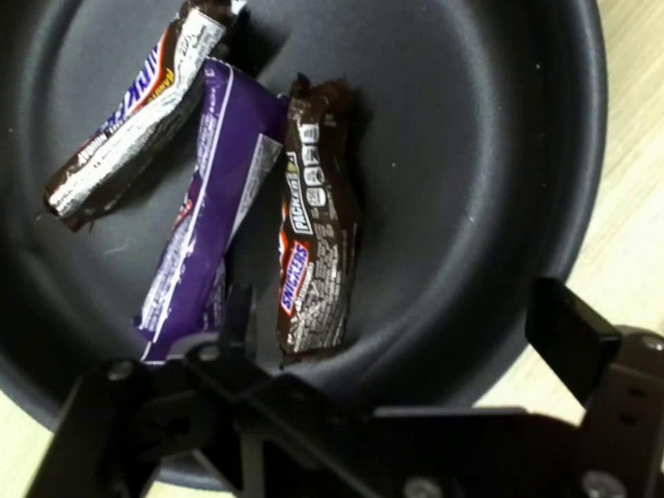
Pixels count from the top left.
Question: How far do you reckon the purple wrapped bar at (x=216, y=193) is from the spot at pixel (x=214, y=344)?
Answer: ~11.0 cm.

Question: What depth does the camera see the purple wrapped bar at (x=216, y=193) at?
Answer: ~21.3 cm.

Question: Give me the range from the camera to the spot at pixel (x=214, y=344).
Answer: ~11.6 cm.

Question: From the camera, how far is the spot at pixel (x=474, y=354)?
Answer: ~19.5 cm.

